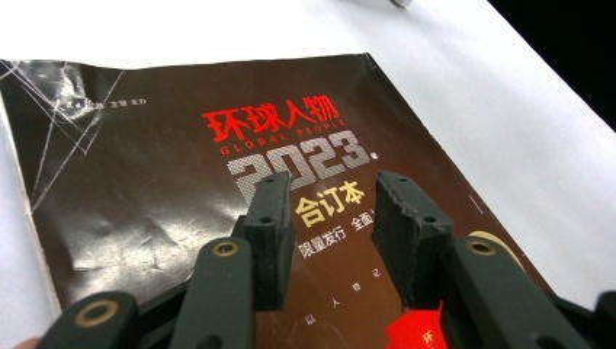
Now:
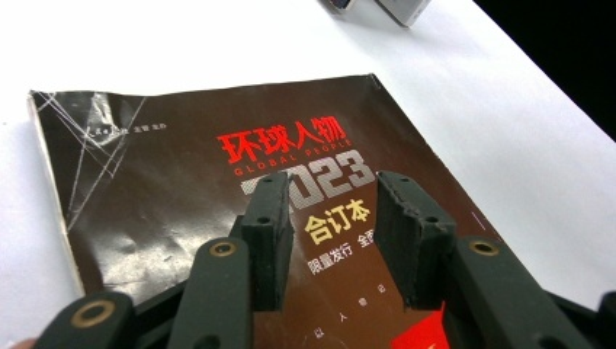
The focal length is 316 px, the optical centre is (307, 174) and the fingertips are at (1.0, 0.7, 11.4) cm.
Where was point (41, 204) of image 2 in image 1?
[4, 183]
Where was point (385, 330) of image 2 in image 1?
[380, 316]
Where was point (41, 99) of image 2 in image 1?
[2, 67]
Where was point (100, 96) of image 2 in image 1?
[72, 67]
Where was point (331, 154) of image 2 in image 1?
[324, 134]
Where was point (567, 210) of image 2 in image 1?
[565, 194]
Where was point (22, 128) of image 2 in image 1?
out of view
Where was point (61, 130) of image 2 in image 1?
[27, 101]
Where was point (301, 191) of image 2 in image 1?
[292, 172]
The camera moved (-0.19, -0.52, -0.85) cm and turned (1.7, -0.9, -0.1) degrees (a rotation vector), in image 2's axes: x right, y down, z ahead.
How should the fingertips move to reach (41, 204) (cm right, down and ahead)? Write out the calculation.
In image 1: (4, 183)
Lens distortion: small
With the camera's turn undone = (4, 183) rotated by (-1.7, 0.9, 0.1) degrees = (13, 192)
Disparity in x = 13 - 41 = -28 px
Pixels from centre = 13 - 307 = -294 px
Depth = (focal length · move right - pixels from centre · move ahead) / disparity = (316 · (-0.19) - (-294) · (-0.85)) / (-28) = (-60.04 - 249.9) / (-28) = -309.94 / (-28) = 11.1 cm
Right of the camera = (x - centre x) · depth / focal length = (41 - 307) · 11.1 / 316 = -9.3 cm
Down from the camera = (y - centre y) · depth / focal length = (204 - 174) · 11.1 / 316 = 1.1 cm
Offset = (right, down, depth) - fingertips = (-9.3, 1.1, 11.1) - (1.0, 0.7, 11.4) = (-10.3, 0.4, -0.3) cm
Would the fingertips close on that exact spot? no
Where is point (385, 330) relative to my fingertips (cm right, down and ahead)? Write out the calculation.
In image 1: (380, 316)
Lens distortion: small
With the camera's turn undone = (380, 316) rotated by (-1.7, 0.9, 0.1) degrees = (386, 328)
Disparity in y = 328 - 330 = -2 px, too small to triangulate
Estimated depth ≈ 13.4 cm
Right of the camera = (x - centre x) · depth / focal length = (385 - 307) · 13.4 / 316 = 3.3 cm
Down from the camera = (y - centre y) · depth / focal length = (330 - 174) · 13.4 / 316 = 6.6 cm
Offset = (right, down, depth) - fingertips = (3.3, 6.6, 13.4) - (1.0, 0.7, 11.4) = (2.3, 5.9, 2.0) cm
Would the fingertips close on that exact spot? no
